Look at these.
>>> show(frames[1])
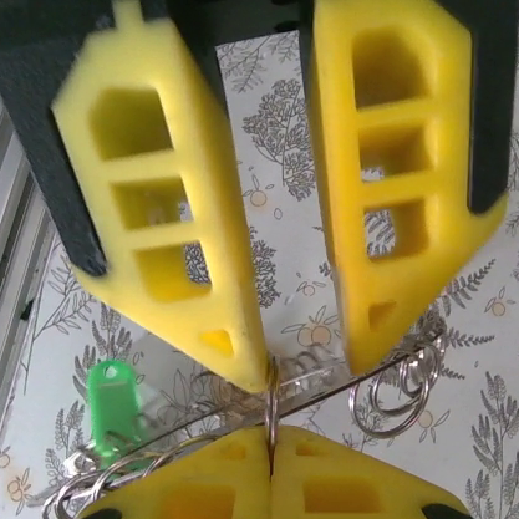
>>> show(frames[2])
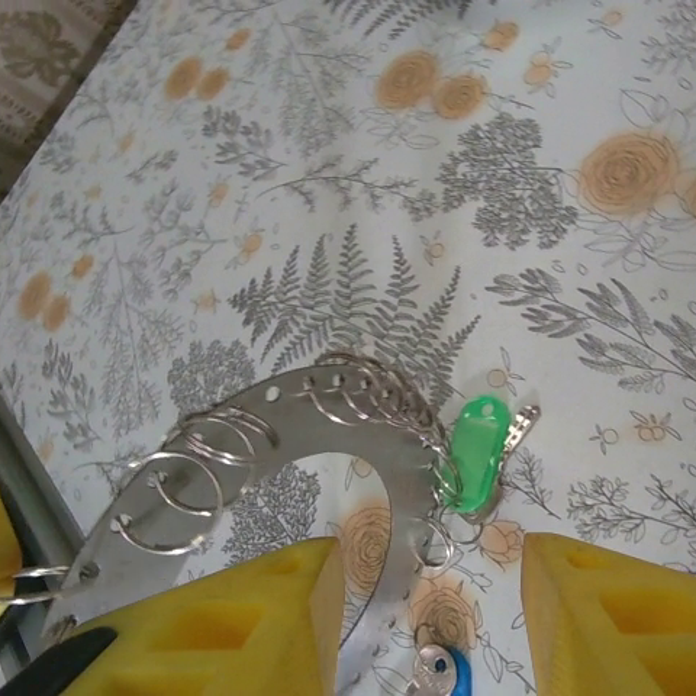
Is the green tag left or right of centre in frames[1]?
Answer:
left
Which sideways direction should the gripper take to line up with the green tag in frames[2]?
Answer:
right
